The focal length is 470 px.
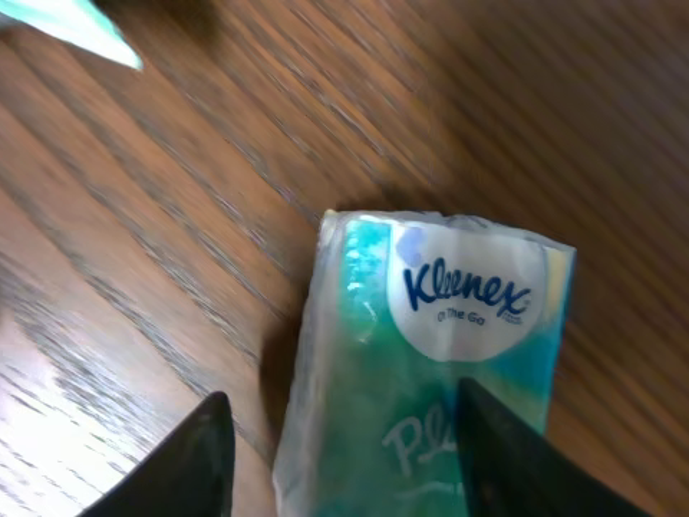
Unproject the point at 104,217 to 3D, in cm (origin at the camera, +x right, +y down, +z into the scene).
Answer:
(-5.8, -1.0, 10.9)

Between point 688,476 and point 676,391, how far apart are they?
0.024 metres

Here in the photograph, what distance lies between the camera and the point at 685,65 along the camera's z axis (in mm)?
131

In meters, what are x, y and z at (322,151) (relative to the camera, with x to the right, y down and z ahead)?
(-0.006, -0.027, 0.117)

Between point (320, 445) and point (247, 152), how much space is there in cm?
7.0

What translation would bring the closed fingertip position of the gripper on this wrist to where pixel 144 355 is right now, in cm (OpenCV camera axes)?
(-4.6, -1.1, 1.6)

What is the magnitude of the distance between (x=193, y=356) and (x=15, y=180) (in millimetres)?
59

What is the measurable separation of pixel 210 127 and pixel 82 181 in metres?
0.033

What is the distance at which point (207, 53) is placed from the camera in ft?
0.369

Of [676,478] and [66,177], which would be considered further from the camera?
[676,478]

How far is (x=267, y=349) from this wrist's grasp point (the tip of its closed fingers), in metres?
0.029

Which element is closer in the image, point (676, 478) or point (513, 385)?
point (513, 385)

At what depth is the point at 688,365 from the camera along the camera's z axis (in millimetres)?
132

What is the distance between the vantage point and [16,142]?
106 mm

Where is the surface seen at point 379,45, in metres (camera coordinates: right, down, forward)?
(0.009, -0.054, 0.119)

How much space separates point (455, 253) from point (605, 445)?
8.2cm

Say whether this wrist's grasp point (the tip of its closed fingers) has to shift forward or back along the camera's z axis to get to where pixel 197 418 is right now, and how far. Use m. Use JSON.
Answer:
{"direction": "back", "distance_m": 0.017}

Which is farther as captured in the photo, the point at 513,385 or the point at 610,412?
the point at 610,412

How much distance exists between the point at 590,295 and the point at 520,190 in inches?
1.36

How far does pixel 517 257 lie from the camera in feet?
0.304

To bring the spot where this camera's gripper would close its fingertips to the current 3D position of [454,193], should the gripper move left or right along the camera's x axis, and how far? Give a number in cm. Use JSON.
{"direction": "right", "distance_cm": 3.1}

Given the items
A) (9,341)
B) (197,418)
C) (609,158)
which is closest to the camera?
(197,418)

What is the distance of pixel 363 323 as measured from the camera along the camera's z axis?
88mm

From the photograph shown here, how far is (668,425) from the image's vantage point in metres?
0.132

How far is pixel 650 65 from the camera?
12.9 centimetres

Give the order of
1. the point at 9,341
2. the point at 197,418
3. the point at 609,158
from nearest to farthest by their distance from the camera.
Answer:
the point at 197,418, the point at 9,341, the point at 609,158

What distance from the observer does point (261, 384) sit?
115 mm
